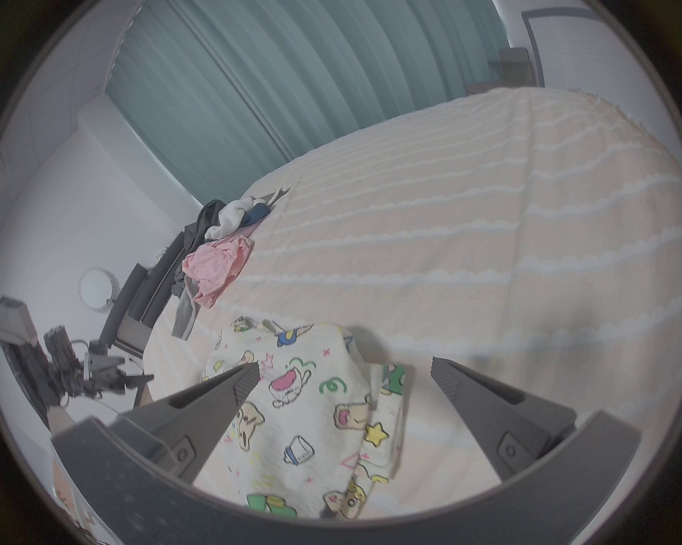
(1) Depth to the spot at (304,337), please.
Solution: approx. 17.9 cm
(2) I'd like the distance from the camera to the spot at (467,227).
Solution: approx. 21.1 cm
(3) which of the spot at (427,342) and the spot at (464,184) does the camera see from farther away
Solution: the spot at (464,184)
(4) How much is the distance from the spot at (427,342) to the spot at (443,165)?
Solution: approx. 35.3 cm
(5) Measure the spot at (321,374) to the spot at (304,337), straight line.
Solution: approx. 4.5 cm
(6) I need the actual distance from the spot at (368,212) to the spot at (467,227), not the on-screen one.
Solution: approx. 17.9 cm
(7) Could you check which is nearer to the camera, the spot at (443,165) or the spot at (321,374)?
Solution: the spot at (321,374)
